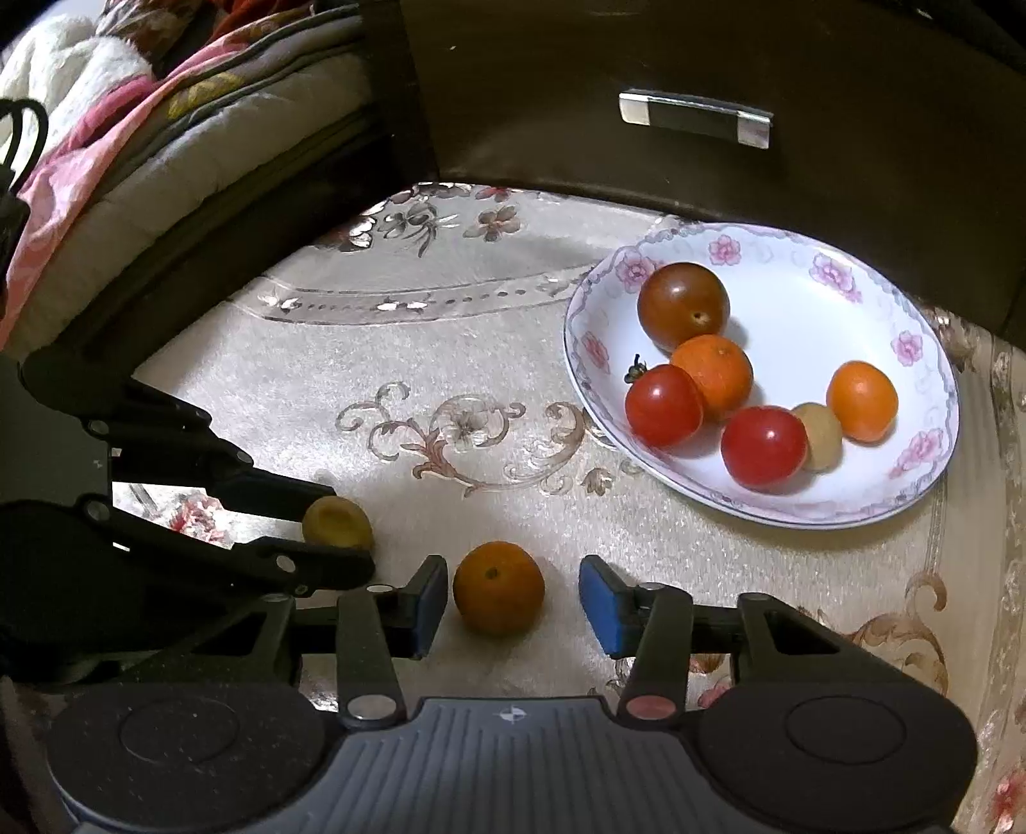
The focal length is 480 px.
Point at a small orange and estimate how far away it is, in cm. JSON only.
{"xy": [499, 595], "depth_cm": 14.3}
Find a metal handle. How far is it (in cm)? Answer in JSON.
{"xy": [696, 119], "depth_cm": 20.0}
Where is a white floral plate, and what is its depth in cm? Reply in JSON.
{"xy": [924, 475], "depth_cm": 12.1}
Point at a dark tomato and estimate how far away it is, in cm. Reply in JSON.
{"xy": [683, 306], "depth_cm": 18.1}
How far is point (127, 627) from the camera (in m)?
0.074
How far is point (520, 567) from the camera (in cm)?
14.8
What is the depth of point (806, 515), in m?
0.129
